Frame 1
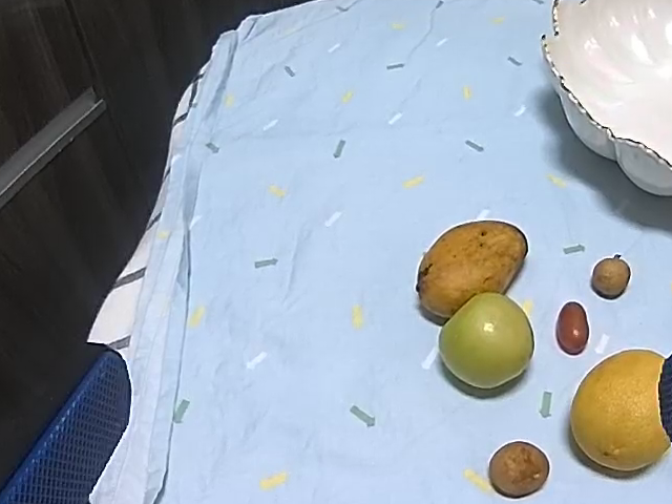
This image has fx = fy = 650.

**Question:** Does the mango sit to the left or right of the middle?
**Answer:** right

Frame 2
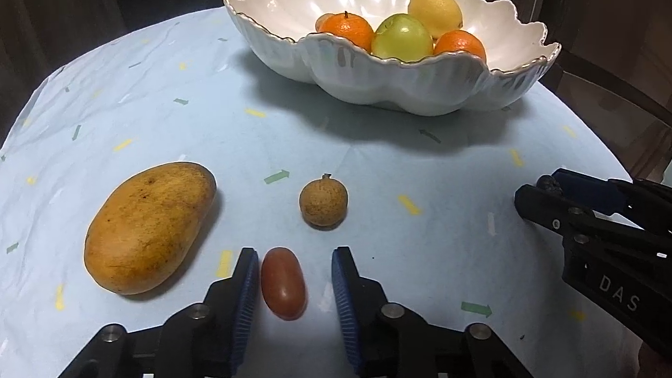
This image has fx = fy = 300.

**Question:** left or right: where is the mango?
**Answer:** left

